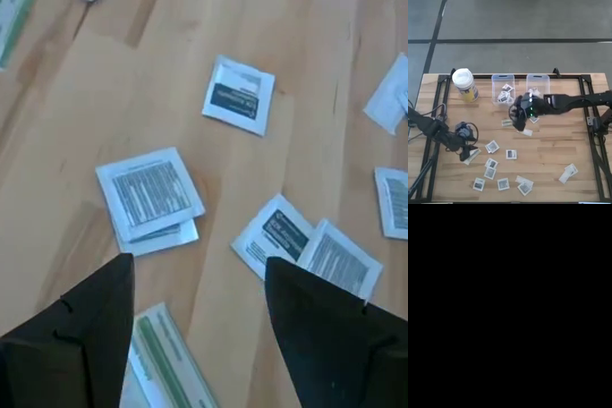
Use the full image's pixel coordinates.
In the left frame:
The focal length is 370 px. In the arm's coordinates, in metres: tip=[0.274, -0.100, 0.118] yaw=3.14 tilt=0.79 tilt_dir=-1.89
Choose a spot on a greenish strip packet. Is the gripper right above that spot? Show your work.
Greenish strip packet: at (165, 362)
Going straight down, the gripper lands at: (130, 313)
Error right in the image ≈ 0.022 m
Error up in the image ≈ -0.026 m
Image right, in the arm's axes = (cos(yaw), sin(yaw)) = (cos(3.14), sin(3.14)) = (-1.000, 0.002)
Image up, in the arm's axes = (-sin(yaw), cos(yaw)) = (-0.002, -1.000)
Move = error right × image right + error up × image up = 0.022 × (-1.000, 0.002) + (-0.026) × (-0.002, -1.000) = (-0.022, 0.026) m
Target = tip + move = (0.274, -0.100) + (-0.022, 0.026) = (0.252, -0.074) m
Distance to move = √((-0.022)² + 0.026²) = 0.034 m
Lined up (within 0.02 m)? 0.034 ≥ 0.02, so no
